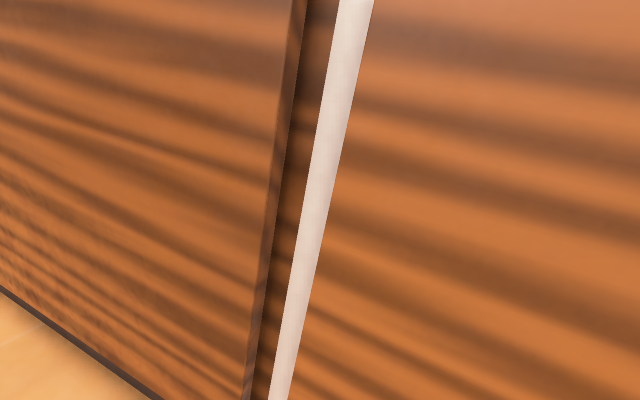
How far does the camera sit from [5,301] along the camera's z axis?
0.633 m

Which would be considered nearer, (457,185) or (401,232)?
(457,185)

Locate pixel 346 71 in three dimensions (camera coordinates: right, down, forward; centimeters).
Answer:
(2.3, -11.1, 21.6)

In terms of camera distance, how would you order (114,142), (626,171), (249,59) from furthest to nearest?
(114,142) > (249,59) > (626,171)

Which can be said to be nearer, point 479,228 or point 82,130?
point 479,228

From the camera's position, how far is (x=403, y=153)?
0.181m

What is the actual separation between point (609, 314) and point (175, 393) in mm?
515

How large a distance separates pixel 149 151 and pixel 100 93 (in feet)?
0.290

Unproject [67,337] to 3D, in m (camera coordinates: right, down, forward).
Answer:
(-0.575, 0.313, 0.570)

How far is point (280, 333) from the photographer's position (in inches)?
12.71

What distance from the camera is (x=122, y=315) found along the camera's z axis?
0.383 metres

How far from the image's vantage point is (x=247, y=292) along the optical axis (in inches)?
10.77

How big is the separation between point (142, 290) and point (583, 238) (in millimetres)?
463

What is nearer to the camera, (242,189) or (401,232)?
(401,232)

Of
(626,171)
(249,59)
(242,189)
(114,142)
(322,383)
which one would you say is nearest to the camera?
(626,171)

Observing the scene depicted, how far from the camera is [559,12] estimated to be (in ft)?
0.444

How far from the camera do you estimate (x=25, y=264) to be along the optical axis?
465mm

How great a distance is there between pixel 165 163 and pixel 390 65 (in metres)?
0.243

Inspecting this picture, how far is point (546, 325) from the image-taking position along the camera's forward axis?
0.575 feet

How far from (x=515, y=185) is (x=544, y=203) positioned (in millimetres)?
20

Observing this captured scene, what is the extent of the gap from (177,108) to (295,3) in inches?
5.78

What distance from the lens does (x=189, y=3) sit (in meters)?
0.213

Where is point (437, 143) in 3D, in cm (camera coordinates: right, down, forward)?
(8.1, -3.9, 17.2)
